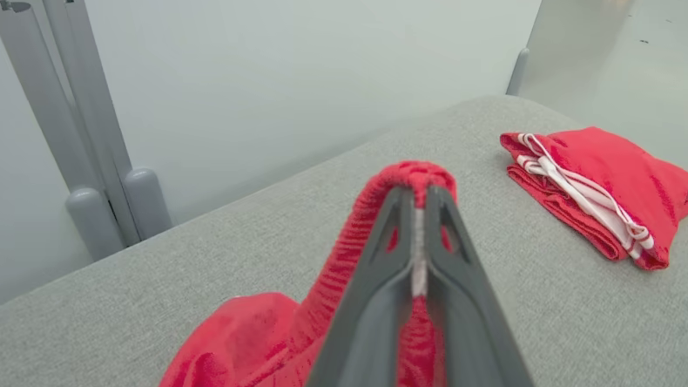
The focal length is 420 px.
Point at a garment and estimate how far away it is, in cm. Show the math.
Position in the image: (619, 193)
Opposite edges: (500, 137), (676, 229)
Apparent size = sqrt((676 - 500)^2 + (229 - 137)^2) = 199 px
Physical size: about 20.0 cm
Distance from the camera = focal length * physical size / apparent size = 420 * 20.0 / 199 = 42.2 cm
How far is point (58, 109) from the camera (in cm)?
46.5
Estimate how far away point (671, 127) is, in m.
1.517
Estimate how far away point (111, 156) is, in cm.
53.6
